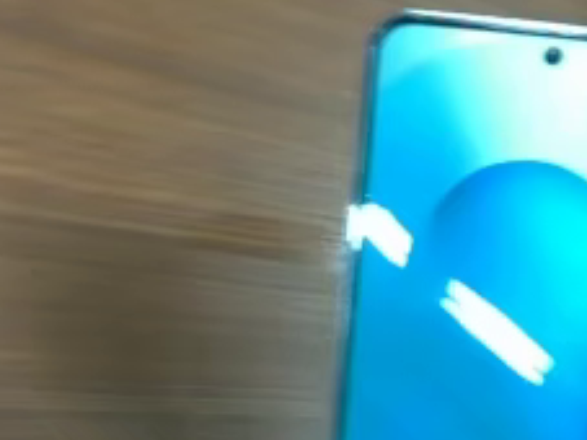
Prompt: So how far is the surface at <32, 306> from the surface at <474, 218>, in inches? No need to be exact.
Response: Around 7 in.

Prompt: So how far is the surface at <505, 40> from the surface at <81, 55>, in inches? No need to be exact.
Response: Around 6 in.

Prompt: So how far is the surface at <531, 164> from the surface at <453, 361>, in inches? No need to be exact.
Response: Around 2 in.

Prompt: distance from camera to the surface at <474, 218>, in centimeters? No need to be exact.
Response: Around 16 cm.

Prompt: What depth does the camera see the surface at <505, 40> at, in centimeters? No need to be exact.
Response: Around 15 cm.

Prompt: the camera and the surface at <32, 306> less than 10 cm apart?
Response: No.

